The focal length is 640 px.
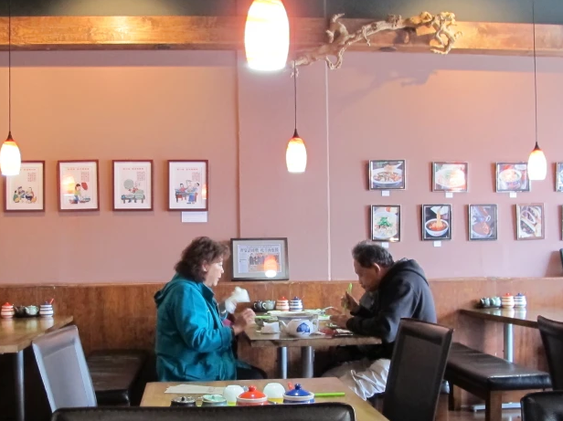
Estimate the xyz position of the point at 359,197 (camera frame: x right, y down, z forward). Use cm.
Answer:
(69, -11, 560)

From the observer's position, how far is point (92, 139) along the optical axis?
5.41 metres

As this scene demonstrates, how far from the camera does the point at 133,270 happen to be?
5.39 m

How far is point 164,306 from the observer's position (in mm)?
3365

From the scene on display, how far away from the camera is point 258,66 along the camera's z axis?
266 centimetres

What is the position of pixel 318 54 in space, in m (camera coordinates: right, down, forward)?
(0.31, -1.31, 5.33)

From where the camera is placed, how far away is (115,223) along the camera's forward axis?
539cm

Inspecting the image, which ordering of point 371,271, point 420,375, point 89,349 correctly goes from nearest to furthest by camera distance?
1. point 420,375
2. point 371,271
3. point 89,349

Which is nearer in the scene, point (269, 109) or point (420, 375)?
point (420, 375)

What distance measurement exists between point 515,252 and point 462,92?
4.98 ft

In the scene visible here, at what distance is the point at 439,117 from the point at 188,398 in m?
4.16

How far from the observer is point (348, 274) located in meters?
5.54

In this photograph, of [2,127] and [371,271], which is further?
[2,127]

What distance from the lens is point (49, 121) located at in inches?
212

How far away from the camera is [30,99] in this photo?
17.6ft

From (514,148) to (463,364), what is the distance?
250cm

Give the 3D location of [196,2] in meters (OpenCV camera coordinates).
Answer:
(-0.73, -1.79, 5.45)

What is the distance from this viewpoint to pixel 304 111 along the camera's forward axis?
5530mm

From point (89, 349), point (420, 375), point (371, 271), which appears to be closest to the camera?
point (420, 375)

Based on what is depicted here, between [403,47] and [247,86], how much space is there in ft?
4.59

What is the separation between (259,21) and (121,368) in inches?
111

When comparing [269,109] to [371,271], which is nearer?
[371,271]

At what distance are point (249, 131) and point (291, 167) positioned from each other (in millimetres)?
742
